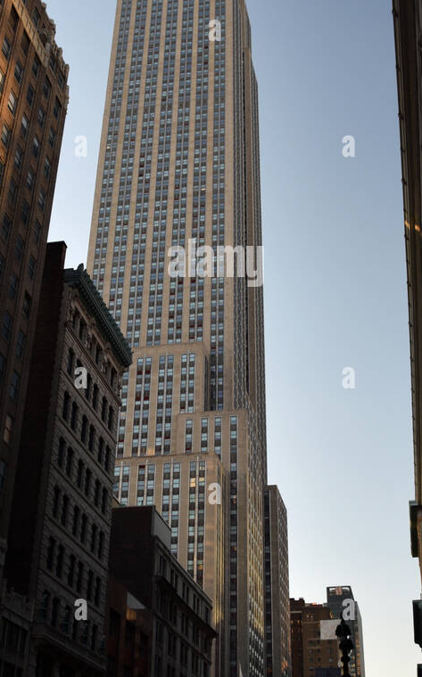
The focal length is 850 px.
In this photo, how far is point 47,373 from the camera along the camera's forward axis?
61.3 meters

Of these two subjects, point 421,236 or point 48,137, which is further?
point 48,137

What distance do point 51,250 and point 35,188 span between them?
5546mm

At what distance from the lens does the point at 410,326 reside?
69.2 m

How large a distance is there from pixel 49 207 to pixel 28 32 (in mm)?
13837

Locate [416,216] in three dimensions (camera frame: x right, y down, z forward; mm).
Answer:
(12529, -7455, 51356)

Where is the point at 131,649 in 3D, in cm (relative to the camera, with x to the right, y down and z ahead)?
(-692, 2711, 7495)

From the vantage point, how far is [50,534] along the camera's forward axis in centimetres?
5755

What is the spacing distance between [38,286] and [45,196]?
8838 mm

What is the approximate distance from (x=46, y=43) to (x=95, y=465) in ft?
117

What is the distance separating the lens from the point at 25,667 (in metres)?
52.1

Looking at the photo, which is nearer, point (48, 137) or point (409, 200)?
point (409, 200)

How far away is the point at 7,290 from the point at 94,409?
1517cm

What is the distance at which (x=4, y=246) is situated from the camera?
5822 cm

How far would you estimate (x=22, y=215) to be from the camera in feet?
204

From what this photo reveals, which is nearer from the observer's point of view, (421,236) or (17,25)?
(421,236)

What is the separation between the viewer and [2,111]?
59.9 m

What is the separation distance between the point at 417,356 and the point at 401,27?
33333mm

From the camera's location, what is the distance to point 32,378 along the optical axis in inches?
2420

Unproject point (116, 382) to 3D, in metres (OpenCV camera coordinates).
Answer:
(-8.42, 3.89, 75.58)

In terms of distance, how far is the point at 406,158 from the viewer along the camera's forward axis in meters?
47.1
